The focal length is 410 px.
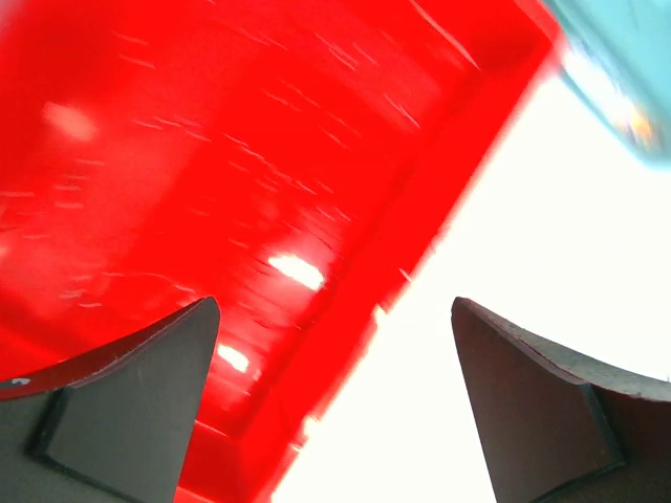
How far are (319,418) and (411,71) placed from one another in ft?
0.95

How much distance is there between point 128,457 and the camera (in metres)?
0.09

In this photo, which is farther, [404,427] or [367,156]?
[404,427]

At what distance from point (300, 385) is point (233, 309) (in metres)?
0.08

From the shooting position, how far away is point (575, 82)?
1.224ft

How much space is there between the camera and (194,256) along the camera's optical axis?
32.7 cm

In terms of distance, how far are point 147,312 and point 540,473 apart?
308mm

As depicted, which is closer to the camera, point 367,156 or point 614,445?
point 614,445

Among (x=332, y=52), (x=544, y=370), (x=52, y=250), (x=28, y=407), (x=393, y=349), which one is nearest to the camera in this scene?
(x=28, y=407)

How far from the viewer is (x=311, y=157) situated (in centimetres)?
33.8

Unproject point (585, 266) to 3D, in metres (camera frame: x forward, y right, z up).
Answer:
(0.427, 0.259, -0.009)

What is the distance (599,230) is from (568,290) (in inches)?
2.78

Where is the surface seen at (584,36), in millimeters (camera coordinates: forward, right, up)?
(315, 191, 172)

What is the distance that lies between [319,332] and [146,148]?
0.655ft

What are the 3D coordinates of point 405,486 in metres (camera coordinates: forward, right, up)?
(0.413, 0.068, -0.231)

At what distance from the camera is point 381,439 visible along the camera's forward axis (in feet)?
1.30

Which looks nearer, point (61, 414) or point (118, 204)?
point (61, 414)

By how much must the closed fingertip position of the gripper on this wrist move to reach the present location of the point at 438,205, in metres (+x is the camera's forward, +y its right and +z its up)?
(0.161, 0.078, 0.056)

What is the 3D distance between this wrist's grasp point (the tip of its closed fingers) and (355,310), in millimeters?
179

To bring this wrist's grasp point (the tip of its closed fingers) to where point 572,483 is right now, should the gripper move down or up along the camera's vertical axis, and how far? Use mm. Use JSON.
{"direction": "down", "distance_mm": 23}

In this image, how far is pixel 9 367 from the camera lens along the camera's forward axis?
287 mm

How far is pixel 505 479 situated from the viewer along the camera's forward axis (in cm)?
10.2

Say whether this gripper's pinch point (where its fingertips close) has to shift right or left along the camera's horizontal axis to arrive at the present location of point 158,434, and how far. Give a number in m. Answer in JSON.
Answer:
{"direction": "left", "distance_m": 0.042}

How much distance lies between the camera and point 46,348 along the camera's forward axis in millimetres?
308

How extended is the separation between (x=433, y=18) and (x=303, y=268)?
0.24 metres

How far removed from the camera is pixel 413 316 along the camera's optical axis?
386 millimetres

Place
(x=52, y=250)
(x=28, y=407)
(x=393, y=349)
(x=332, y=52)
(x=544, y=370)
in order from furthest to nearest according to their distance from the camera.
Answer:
(x=393, y=349) → (x=332, y=52) → (x=52, y=250) → (x=544, y=370) → (x=28, y=407)
